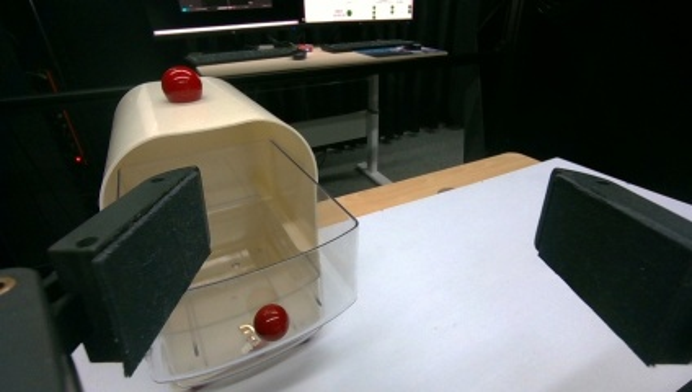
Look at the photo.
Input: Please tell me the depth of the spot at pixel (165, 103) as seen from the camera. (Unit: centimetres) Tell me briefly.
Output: Seen from the camera, the spot at pixel (165, 103) lies at a depth of 24.0 centimetres.
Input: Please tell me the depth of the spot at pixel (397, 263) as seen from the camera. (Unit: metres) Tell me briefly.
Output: The depth of the spot at pixel (397, 263) is 0.418 metres.
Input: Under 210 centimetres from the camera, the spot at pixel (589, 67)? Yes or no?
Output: Yes.
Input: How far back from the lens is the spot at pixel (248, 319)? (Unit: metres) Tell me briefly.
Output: The spot at pixel (248, 319) has a depth from the camera of 0.171 metres.
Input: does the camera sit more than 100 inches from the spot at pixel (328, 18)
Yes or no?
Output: No.
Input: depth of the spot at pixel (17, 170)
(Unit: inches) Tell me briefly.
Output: Along the camera's viewing axis, the spot at pixel (17, 170) is 46.2 inches out.
